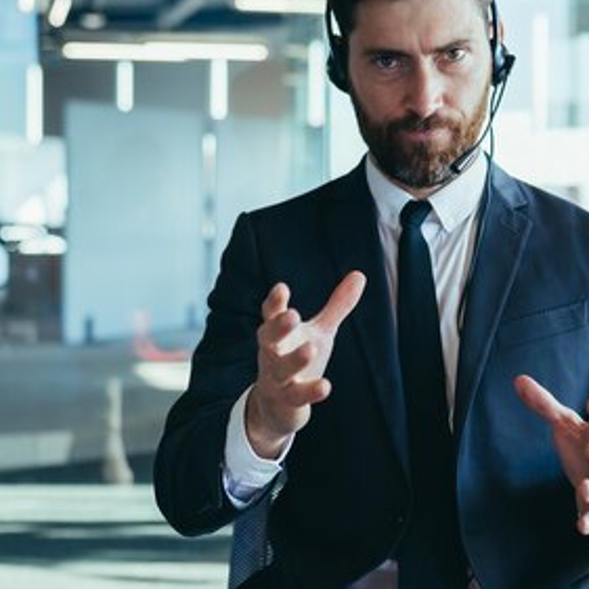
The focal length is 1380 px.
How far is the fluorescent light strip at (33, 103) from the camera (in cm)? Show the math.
Edges: (34, 63), (34, 143)
True size ≈ 34.6 cm
Size in the image = 143 − 63 = 80 px
Depth = focal length × true size ÷ size in the image = 1380 × 34.6 ÷ 80 = 596.9 cm
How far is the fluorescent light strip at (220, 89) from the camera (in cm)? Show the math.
Edges: (219, 58), (218, 120)
True size ≈ 25.9 cm
Size in the image = √((219 − 218)² + (120 − 58)²) = 62 px
Depth = focal length × true size ÷ size in the image = 1380 × 25.9 ÷ 62 = 576.5 cm
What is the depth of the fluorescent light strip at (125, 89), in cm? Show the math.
Edges: (124, 60), (124, 111)
True size ≈ 21.7 cm
Size in the image = 111 − 60 = 51 px
Depth = focal length × true size ÷ size in the image = 1380 × 21.7 ÷ 51 = 587.2 cm
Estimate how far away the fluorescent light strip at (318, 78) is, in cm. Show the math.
Edges: (318, 39), (316, 128)
True size ≈ 26.1 cm
Size in the image = √((318 − 316)² + (128 − 39)²) = 89 px
Depth = focal length × true size ÷ size in the image = 1380 × 26.1 ÷ 89 = 404.7 cm
